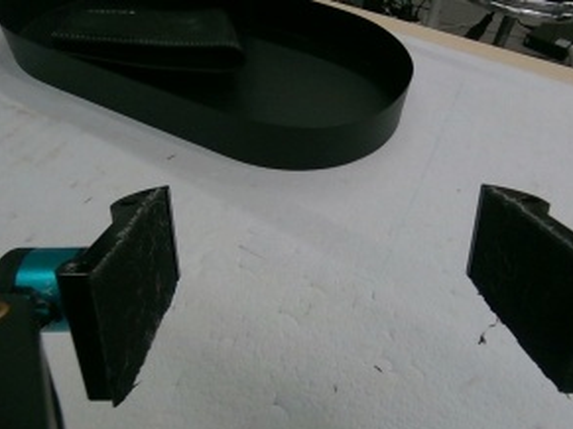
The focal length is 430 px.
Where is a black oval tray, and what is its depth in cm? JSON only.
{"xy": [302, 111], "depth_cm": 28.0}
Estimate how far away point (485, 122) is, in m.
0.284
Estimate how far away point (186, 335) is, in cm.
17.3
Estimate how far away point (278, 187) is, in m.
0.231
